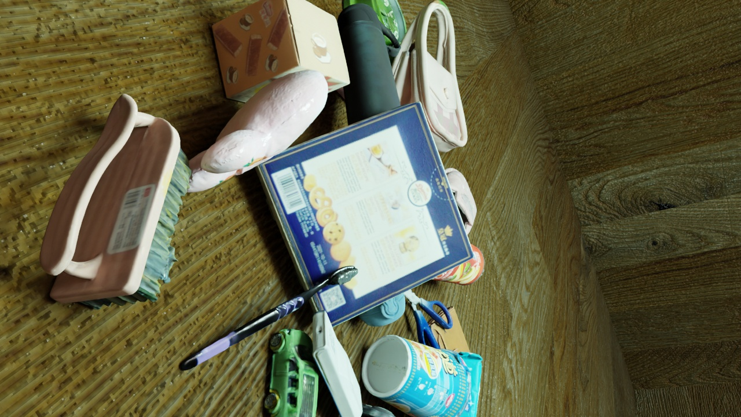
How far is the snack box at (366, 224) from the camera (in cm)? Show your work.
Edge pixels: (333, 131), (397, 295)
True size across the line of sight ≈ 18.3 cm
Size in the image = √((397 - 333)² + (295 - 131)²) = 176 px
Focal length ≈ 530 px
Distance from the camera = focal length · true size / size in the image = 530 · 18.3 / 176 = 55.1 cm
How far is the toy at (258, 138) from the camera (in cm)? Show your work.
Edge pixels: (198, 191), (319, 72)
True size across the line of sight ≈ 14.8 cm
Size in the image = √((319 - 198)² + (191 - 72)²) = 170 px
Distance from the camera = focal length · true size / size in the image = 530 · 14.8 / 170 = 46.1 cm
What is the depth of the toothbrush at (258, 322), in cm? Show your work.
Edge pixels: (179, 367), (355, 268)
True size across the line of sight ≈ 17.5 cm
Size in the image = √((355 - 179)² + (367 - 268)²) = 202 px
Distance from the camera = focal length · true size / size in the image = 530 · 17.5 / 202 = 45.9 cm
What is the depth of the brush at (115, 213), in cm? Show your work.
Edge pixels: (129, 94), (59, 302)
True size across the line of sight ≈ 14.8 cm
Size in the image = √((129 - 59)² + (302 - 94)²) = 219 px
Distance from the camera = focal length · true size / size in the image = 530 · 14.8 / 219 = 35.8 cm
